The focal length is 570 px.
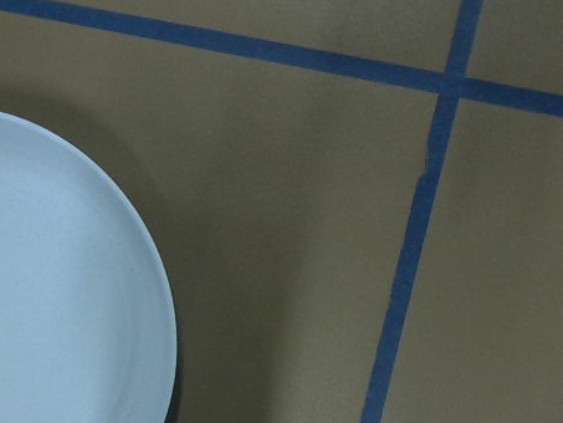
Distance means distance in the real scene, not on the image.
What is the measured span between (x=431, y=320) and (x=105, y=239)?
6.64 inches

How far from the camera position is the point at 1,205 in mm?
295

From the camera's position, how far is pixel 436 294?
0.937 ft

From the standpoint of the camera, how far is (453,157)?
0.284 meters

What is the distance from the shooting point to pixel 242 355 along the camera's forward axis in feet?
0.963

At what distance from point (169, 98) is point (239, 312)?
11.5 centimetres

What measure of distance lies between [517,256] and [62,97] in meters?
0.243

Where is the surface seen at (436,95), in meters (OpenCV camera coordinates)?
(0.075, -0.056, 0.285)

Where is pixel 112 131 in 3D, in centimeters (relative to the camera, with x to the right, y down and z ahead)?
(-8.8, -4.2, 29.8)

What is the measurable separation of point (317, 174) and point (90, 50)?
0.134 meters

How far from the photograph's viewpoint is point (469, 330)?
0.935 ft

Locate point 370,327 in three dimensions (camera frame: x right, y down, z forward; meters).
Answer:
(0.045, 0.058, 0.288)

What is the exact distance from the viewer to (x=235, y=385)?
0.965 feet

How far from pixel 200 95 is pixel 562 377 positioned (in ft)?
0.742

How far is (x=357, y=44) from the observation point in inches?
11.30

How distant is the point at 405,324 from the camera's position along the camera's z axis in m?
0.287

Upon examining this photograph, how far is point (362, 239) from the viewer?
288mm

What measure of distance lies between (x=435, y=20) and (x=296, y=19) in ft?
0.219
